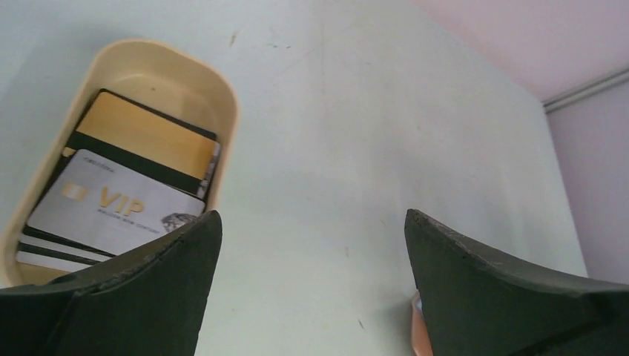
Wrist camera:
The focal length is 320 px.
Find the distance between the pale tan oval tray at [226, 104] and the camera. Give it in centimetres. 26.8
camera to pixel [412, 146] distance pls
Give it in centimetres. 44.0
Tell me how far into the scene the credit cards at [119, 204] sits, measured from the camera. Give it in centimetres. 20.7
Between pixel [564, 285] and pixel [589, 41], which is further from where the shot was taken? pixel [589, 41]
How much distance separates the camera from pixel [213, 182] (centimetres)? 24.7
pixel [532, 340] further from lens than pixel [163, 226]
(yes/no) no
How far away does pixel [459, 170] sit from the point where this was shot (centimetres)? 48.8
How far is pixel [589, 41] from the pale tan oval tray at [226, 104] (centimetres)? 76.3
